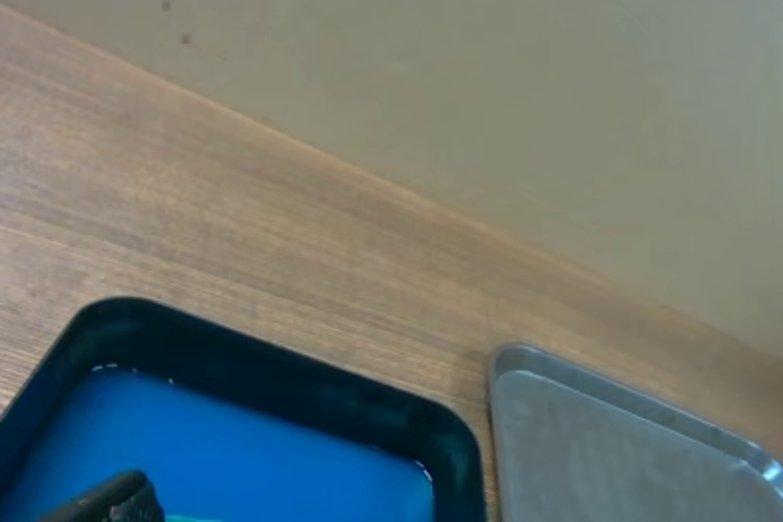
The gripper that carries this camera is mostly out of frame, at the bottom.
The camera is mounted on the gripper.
<question>What's the straight-line gap from fingertip to the tray at (654, 511)?
a: 359 mm
b: 992 mm
c: 216 mm
d: 597 mm</question>
<answer>a</answer>
